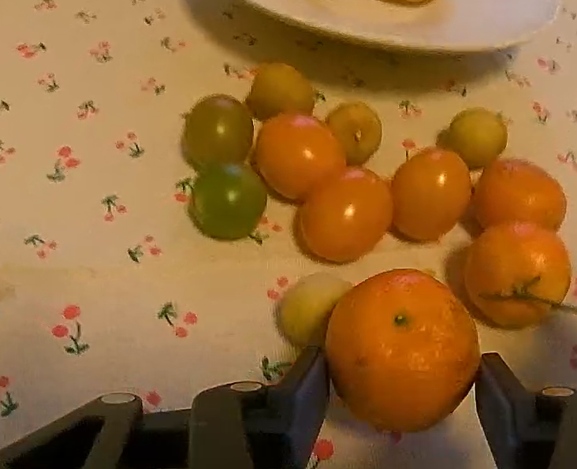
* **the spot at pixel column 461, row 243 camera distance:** 22.5 cm.
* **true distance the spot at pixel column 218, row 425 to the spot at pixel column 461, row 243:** 15.8 cm.
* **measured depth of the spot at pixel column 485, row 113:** 24.3 cm.
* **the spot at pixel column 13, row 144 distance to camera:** 23.4 cm.
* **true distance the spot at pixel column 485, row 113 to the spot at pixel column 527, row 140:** 3.8 cm.
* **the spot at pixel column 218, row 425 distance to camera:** 9.2 cm.
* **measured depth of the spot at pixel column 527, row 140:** 26.6 cm.
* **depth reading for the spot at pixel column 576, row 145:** 27.5 cm.
